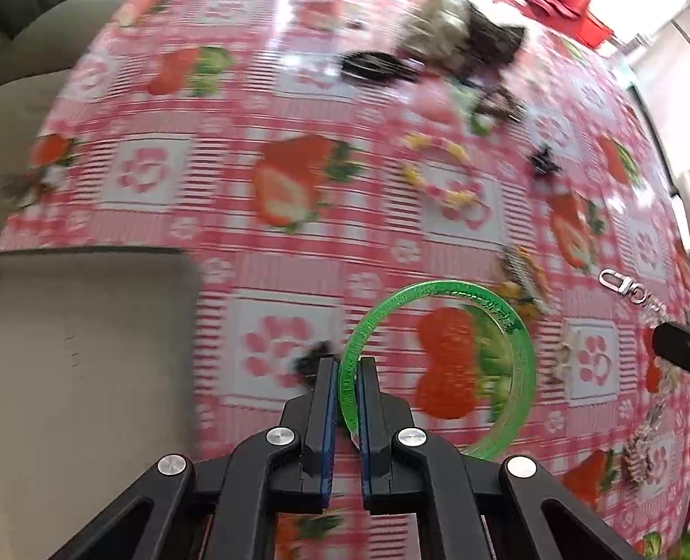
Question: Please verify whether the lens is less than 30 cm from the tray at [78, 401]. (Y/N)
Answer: Y

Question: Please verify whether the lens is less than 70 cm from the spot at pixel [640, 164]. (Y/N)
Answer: Y

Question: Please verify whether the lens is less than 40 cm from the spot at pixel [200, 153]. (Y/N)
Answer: Y

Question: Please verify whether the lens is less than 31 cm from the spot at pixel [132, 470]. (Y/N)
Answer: Y

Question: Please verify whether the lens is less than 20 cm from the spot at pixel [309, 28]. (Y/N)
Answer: N

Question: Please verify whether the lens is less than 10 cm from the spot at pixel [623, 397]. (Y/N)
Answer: N

